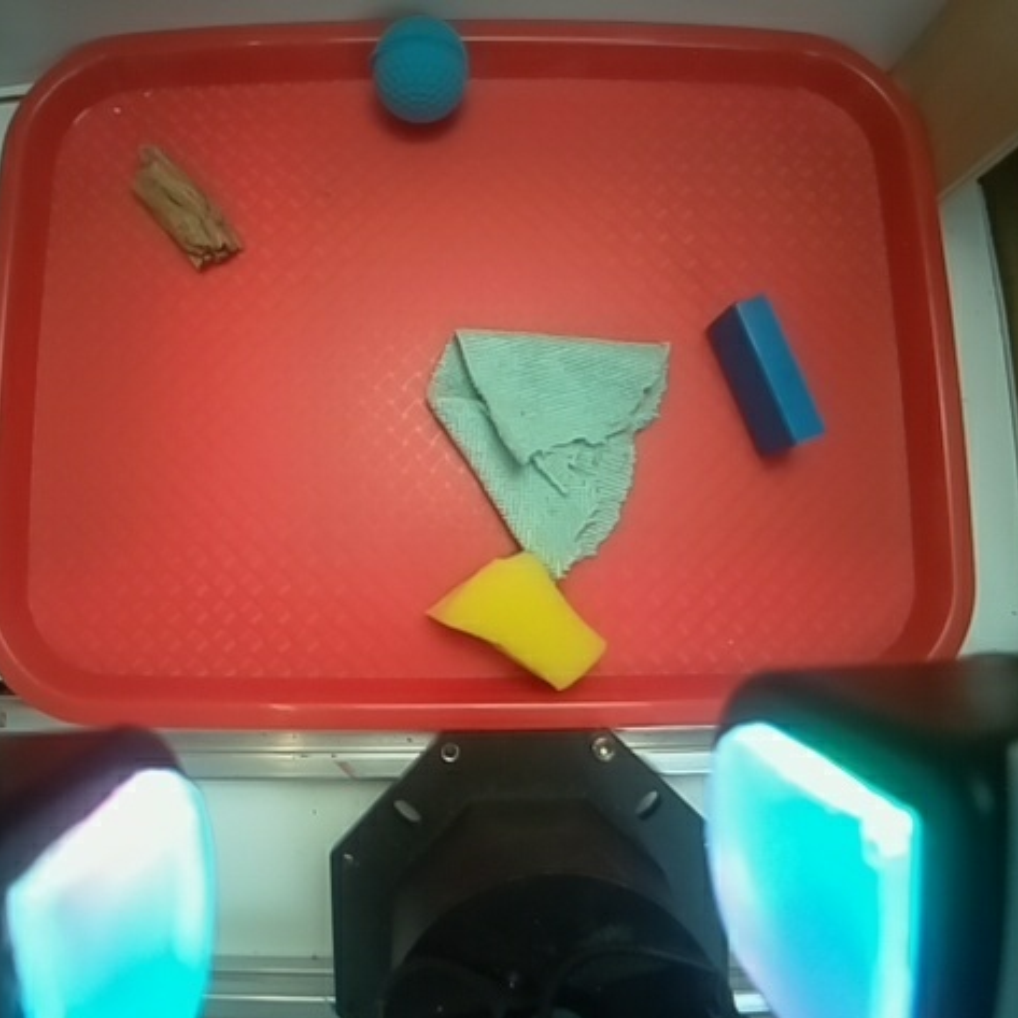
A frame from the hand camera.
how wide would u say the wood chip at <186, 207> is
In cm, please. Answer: 2.4 cm
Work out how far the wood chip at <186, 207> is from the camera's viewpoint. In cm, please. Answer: 29.1 cm
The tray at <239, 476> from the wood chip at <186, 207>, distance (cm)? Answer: 11.6 cm
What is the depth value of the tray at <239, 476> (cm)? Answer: 29.0 cm
